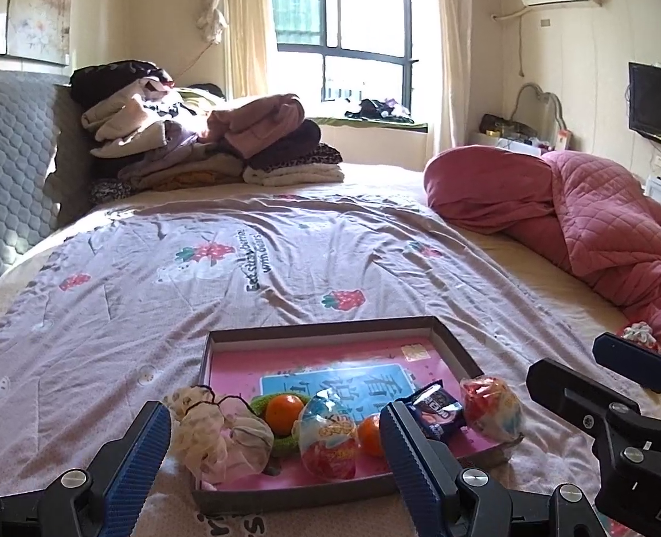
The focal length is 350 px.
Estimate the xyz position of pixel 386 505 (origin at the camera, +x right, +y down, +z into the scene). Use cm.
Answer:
(5.2, 18.9, 24.0)

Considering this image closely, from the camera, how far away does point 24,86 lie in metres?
0.702

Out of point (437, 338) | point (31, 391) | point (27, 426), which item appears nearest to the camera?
point (27, 426)

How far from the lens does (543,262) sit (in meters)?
0.782

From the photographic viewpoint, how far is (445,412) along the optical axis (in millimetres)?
307

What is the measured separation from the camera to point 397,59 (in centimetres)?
320.6

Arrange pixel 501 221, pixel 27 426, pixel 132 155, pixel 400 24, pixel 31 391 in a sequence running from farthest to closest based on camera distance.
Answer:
pixel 400 24
pixel 132 155
pixel 501 221
pixel 31 391
pixel 27 426

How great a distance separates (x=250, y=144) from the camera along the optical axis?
118.3cm

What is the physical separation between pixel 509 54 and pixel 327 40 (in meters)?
1.790

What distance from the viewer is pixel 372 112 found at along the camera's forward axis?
297.3 cm

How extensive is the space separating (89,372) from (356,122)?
112.88 inches

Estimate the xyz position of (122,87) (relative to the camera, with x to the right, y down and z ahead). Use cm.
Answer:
(-77.1, -74.9, 109.0)

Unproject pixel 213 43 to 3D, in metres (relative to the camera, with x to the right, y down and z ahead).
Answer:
(-0.795, -1.748, 2.191)

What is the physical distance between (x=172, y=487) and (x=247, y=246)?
1.690 ft

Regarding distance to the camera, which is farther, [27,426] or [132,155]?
[132,155]

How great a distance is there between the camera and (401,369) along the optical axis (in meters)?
0.403

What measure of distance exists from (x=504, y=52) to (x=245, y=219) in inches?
132.97

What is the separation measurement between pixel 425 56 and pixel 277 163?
8.457ft

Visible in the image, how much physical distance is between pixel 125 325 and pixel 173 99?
1266mm

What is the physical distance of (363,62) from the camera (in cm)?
319.9

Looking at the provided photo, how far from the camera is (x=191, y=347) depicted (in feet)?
1.339

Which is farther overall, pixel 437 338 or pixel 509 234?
pixel 509 234

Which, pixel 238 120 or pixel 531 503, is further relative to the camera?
pixel 238 120
